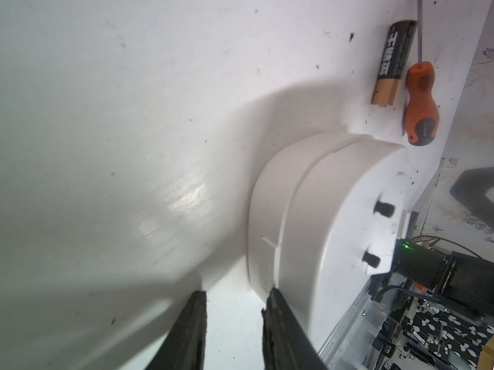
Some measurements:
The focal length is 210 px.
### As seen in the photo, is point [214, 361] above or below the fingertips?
In the photo, point [214, 361] is below the fingertips.

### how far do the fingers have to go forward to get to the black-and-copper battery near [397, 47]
About 96 mm, forward only.

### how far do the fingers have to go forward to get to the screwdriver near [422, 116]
About 142 mm, forward only.

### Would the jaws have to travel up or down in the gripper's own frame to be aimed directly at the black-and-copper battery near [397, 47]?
It's up in the gripper's frame.

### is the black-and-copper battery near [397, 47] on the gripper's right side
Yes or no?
yes

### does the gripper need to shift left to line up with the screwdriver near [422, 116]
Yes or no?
no

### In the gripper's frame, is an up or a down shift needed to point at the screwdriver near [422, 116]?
Shift up.

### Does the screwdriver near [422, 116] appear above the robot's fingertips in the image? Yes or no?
Yes.

